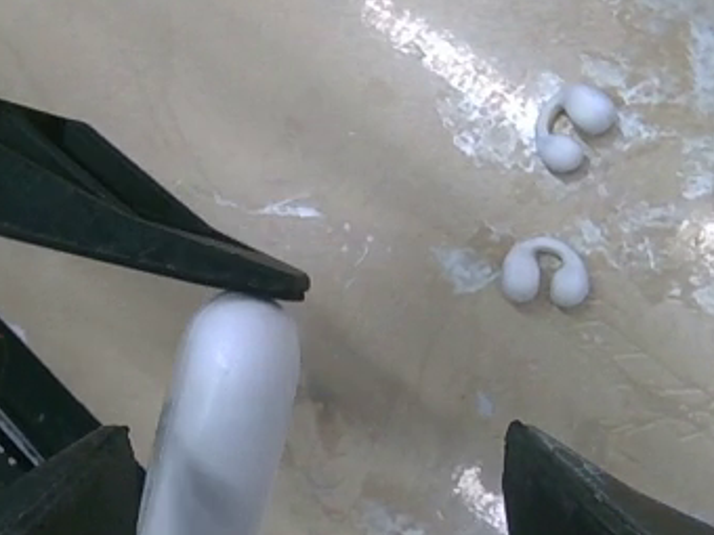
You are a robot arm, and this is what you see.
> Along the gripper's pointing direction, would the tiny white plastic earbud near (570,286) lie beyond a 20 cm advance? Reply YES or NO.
NO
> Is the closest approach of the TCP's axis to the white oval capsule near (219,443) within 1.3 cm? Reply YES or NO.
NO
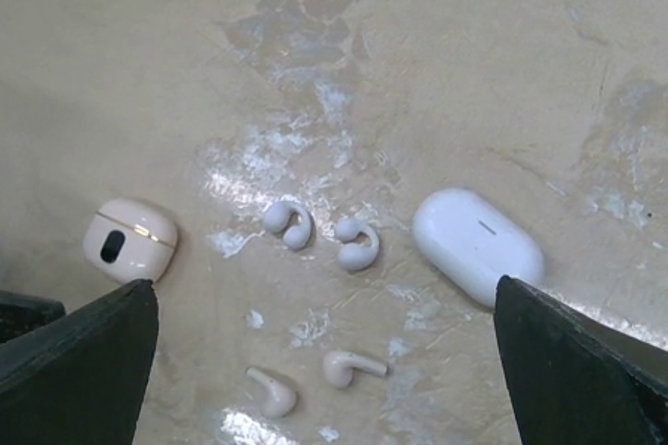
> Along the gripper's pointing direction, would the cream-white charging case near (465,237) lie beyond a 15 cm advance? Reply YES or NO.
NO
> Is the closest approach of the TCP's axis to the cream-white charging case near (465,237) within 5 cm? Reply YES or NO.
NO
